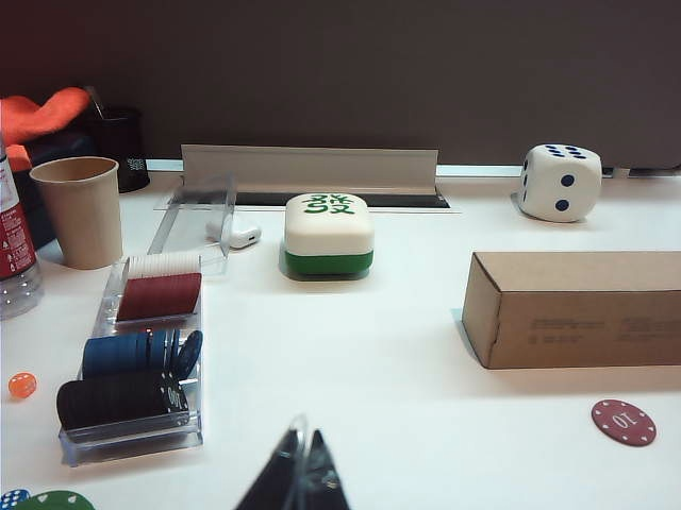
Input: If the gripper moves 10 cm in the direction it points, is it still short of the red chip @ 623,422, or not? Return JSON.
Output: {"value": true}
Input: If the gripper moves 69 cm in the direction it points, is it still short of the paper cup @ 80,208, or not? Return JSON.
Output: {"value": false}
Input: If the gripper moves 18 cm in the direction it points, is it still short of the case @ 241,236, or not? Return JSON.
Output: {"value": true}
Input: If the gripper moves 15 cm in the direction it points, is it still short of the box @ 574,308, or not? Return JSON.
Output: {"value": true}
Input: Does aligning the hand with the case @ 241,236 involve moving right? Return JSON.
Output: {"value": false}
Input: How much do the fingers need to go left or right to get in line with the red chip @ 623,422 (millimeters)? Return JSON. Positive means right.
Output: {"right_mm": 187}
